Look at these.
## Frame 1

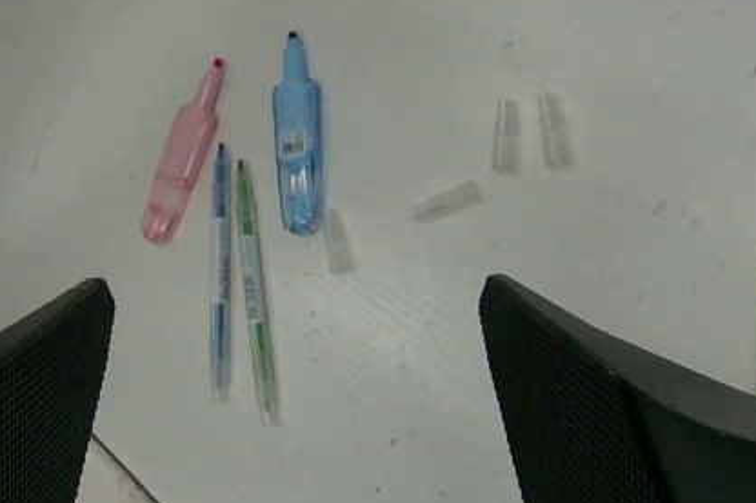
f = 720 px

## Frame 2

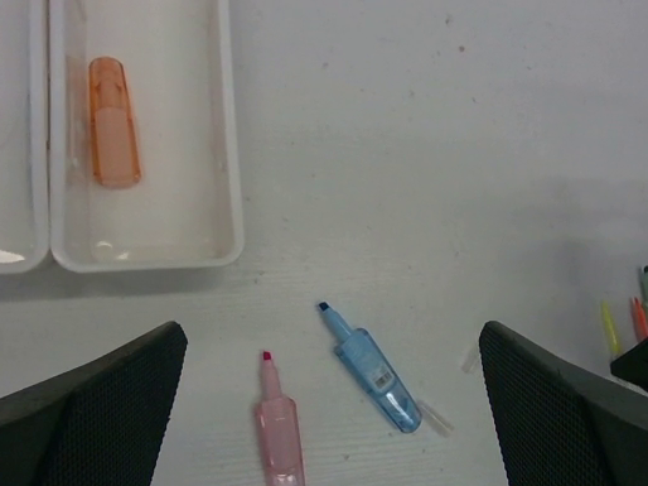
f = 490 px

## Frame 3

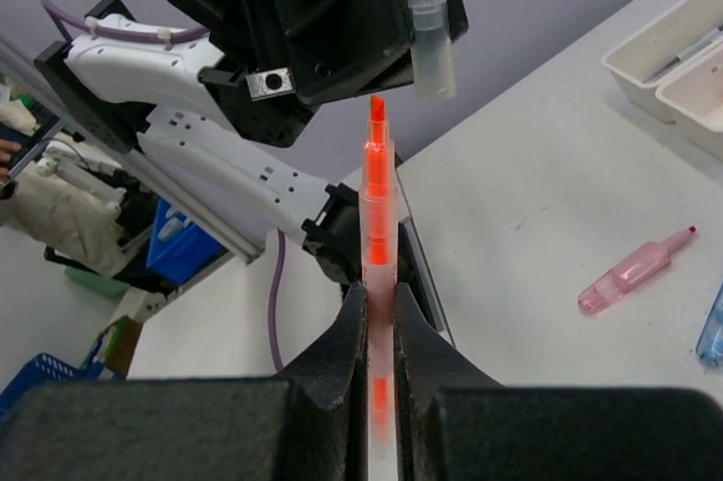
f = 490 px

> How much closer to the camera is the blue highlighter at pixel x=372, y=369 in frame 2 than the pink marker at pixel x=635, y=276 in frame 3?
0.066m
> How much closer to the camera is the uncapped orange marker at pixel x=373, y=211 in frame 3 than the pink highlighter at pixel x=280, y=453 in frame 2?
0.189m
